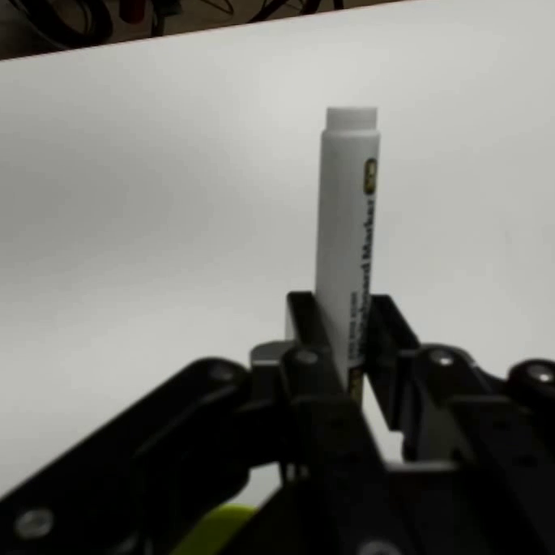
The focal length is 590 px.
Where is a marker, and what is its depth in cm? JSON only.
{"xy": [350, 140], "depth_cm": 14.8}
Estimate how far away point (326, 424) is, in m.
0.097
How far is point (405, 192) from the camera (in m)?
0.457
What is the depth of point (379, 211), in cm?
44.6
